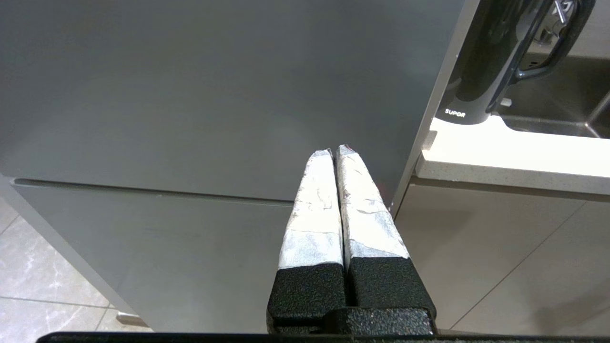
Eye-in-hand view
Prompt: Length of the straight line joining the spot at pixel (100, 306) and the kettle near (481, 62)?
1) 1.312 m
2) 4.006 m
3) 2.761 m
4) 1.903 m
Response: 1) 1.312 m

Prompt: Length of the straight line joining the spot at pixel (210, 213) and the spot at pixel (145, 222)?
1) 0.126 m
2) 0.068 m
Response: 1) 0.126 m

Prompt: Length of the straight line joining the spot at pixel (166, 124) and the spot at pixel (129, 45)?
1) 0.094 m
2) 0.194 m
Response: 1) 0.094 m

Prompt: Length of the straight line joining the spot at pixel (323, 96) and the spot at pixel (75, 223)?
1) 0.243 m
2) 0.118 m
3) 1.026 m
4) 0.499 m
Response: 4) 0.499 m

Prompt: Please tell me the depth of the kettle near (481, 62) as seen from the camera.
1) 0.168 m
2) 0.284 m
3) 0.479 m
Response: 3) 0.479 m

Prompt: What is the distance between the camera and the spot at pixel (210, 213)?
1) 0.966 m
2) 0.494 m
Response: 2) 0.494 m

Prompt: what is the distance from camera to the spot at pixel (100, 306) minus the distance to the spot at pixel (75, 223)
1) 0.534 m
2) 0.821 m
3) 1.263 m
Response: 1) 0.534 m

